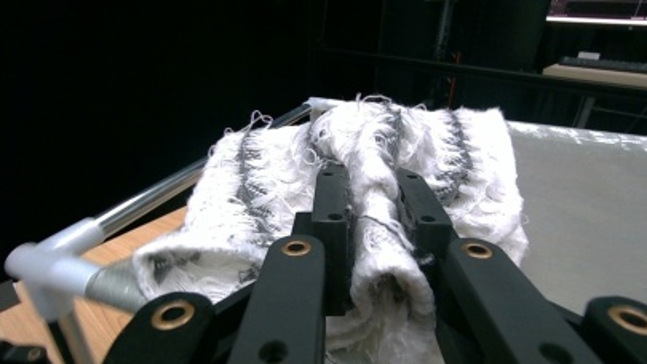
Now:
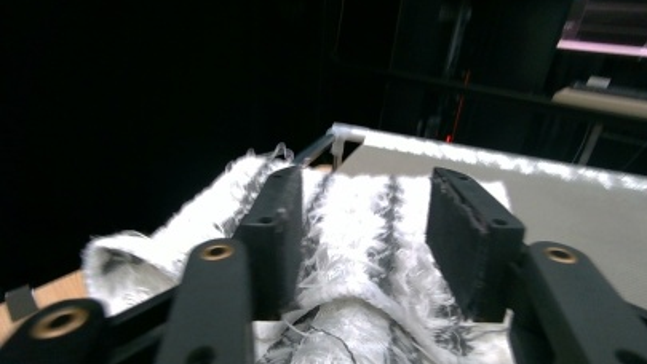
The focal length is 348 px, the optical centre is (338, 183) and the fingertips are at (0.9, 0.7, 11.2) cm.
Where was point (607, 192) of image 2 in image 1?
[577, 146]
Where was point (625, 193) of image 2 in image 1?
[595, 147]
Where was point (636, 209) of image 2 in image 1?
[603, 160]
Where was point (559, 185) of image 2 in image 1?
[530, 142]
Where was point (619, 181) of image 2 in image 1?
[591, 135]
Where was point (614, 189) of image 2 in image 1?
[585, 143]
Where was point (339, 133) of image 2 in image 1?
[315, 104]
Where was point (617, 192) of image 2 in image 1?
[587, 146]
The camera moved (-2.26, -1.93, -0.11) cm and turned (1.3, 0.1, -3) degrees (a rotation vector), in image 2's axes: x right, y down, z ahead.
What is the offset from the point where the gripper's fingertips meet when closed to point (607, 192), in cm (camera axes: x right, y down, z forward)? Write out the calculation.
Same point in image 1: (577, 146)
Lens distortion: small
Without the rotation = (577, 146) rotated by (-1.3, -0.1, 3) degrees = (577, 166)
Shift in x = 577 − 607 = -30 px
Pixels from centre = 577 − 338 = 239 px
Depth = (focal length × move right − pixels from centre × move ahead) ÷ shift = (348 × (-2.26) − 239 × (-0.11)) ÷ (-30) = (-786.48 − (-26.29)) ÷ (-30) = -760.19 ÷ (-30) = 25.3 cm
Right of the camera ≈ 19.8 cm
Down from the camera ≈ 0.7 cm
Offset = (right, down, depth) − fingertips = (19.8, 0.7, 25.3) − (0.9, 0.7, 11.2) = (18.9, 0.0, 14.1) cm
Between the fingers? no
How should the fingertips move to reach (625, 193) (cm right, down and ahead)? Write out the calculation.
Same point in image 1: (595, 147)
Lens distortion: small
Without the rotation = (595, 147) rotated by (-1.3, -0.1, 3) degrees = (595, 168)
Shift in x = 595 − 625 = -30 px
Pixels from centre = 595 − 338 = 257 px
Depth = (focal length × move right − pixels from centre × move ahead) ÷ shift = (348 × (-2.26) − 257 × (-0.11)) ÷ (-30) = (-786.48 − (-28.27)) ÷ (-30) = -758.21 ÷ (-30) = 25.3 cm
Right of the camera ≈ 21.1 cm
Down from the camera ≈ 0.8 cm
Offset = (right, down, depth) − fingertips = (21.1, 0.8, 25.3) − (0.9, 0.7, 11.2) = (20.2, 0.1, 14.1) cm
Between the fingers? no
